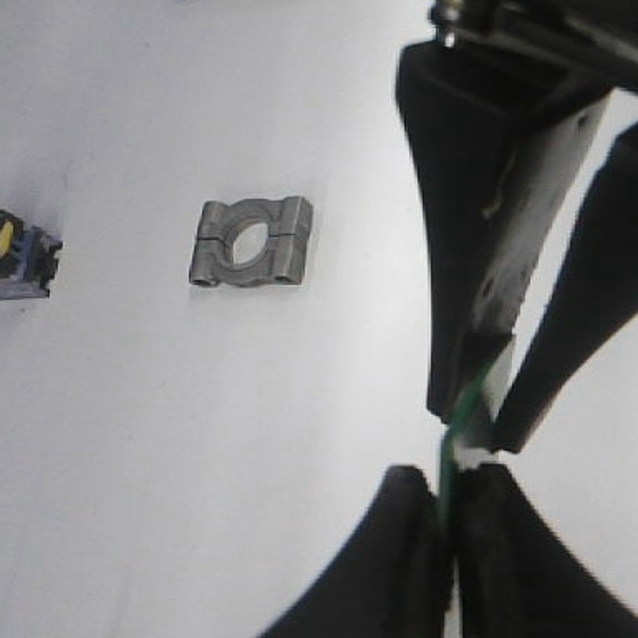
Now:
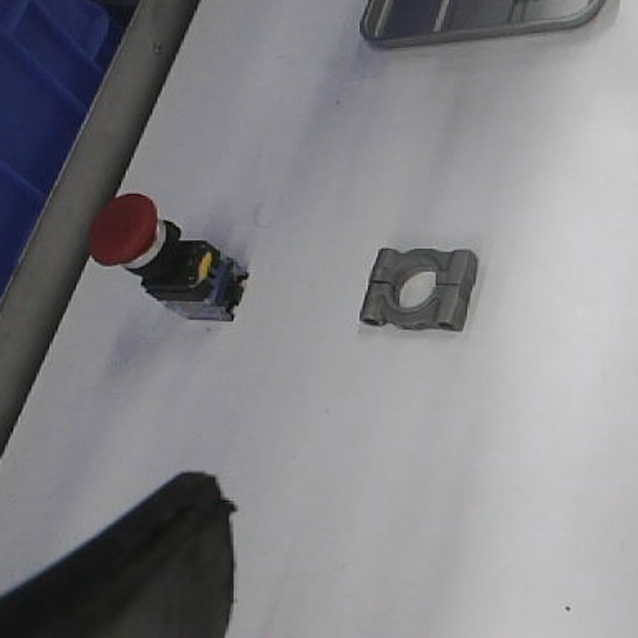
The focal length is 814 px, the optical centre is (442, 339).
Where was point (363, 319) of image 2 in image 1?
[193, 280]
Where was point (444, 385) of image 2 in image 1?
[287, 343]
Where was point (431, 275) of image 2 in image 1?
[263, 227]
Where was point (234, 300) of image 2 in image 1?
[48, 274]
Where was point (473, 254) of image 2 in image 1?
[305, 200]
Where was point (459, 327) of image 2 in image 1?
[298, 279]
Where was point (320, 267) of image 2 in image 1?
[143, 228]
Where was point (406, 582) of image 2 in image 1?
[262, 556]
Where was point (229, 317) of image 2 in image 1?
[44, 293]
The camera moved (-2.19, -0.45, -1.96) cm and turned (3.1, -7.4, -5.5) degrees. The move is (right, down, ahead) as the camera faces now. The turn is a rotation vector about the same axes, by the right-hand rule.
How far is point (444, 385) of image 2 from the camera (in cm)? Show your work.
Same point in image 1: (287, 343)
Lens distortion: small
Without the rotation = (287, 343) rotated by (-3.1, 7.4, 5.5) degrees = (392, 377)
Shift in x = 392 − 444 = -52 px
Pixels from centre = 392 − 442 = -50 px
Depth = (focal length × move right − pixels from centre × move ahead) / shift = (814 × (-2.19) − (-50) × (-1.96)) / (-52) = (-1782.66 − 98) / (-52) = -1880.66 / (-52) = 36.2 cm
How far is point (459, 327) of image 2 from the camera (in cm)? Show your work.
Same point in image 1: (298, 279)
Lens distortion: small
Without the rotation = (298, 279) rotated by (-3.1, 7.4, 5.5) degrees = (409, 315)
Shift in x = 409 − 459 = -50 px
Pixels from centre = 409 − 442 = -33 px
Depth = (focal length × move right − pixels from centre × move ahead) / shift = (814 × (-2.19) − (-33) × (-1.96)) / (-50) = (-1782.66 − 64.68) / (-50) = -1847.34 / (-50) = 36.9 cm
